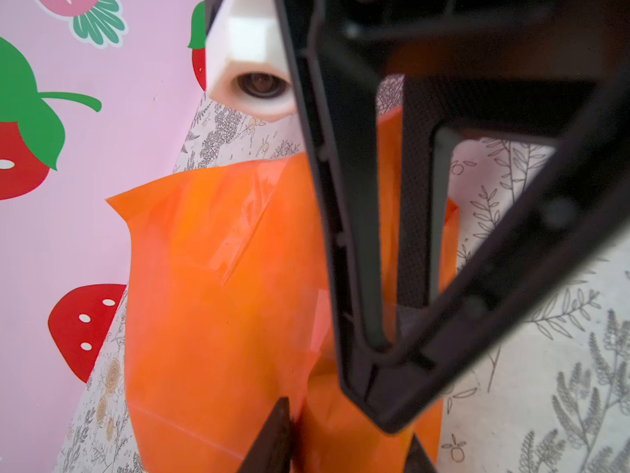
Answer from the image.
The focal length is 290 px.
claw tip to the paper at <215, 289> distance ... 2.7 inches
